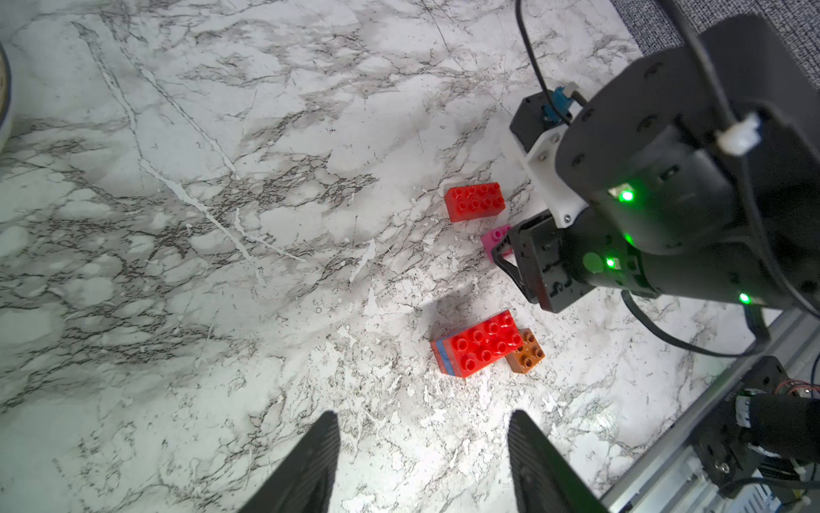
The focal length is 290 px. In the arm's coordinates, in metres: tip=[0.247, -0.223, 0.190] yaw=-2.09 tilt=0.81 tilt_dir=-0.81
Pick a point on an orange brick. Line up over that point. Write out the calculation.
Orange brick: at (528, 355)
Spot straight below the gripper: (364, 380)
Offset right in the picture ≈ 0.157 m
Offset up in the picture ≈ 0.019 m
Picture right, in the arm's axes = (cos(yaw), sin(yaw)) = (cos(-2.09), sin(-2.09)) = (-0.496, -0.868)
Picture up, in the arm's axes = (-sin(yaw), cos(yaw)) = (0.868, -0.496)
Move = offset right * picture right + offset up * picture up = 0.157 * (-0.496, -0.868) + 0.019 * (0.868, -0.496) = (-0.061, -0.146) m
Goal = tip + move = (0.247, -0.223) + (-0.061, -0.146) = (0.186, -0.369) m
Distance to move = sqrt((-0.061)^2 + (-0.146)^2) = 0.158 m
Lined up already (within 0.02 m)? 0.158 >= 0.02, so no
